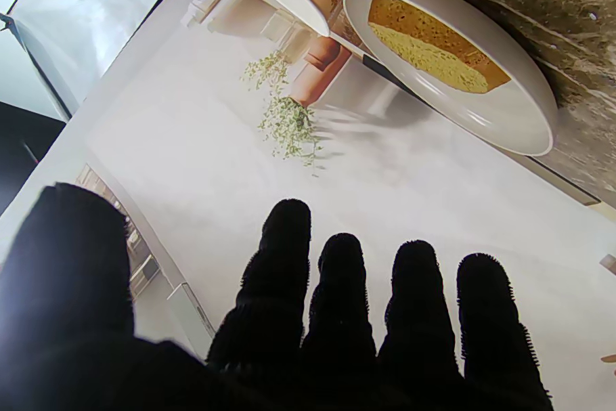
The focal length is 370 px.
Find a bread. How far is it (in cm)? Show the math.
Location: (413, 33)
Edge pixels: (370, 6), (493, 88)
Size in the image = √((493 − 370)² + (88 − 6)²) = 148 px
True size ≈ 13.9 cm
Distance = focal length × true size / size in the image = 370 × 13.9 / 148 = 34.8 cm
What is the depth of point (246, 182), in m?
0.844
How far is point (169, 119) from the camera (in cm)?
97.6
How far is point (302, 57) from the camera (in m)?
0.852
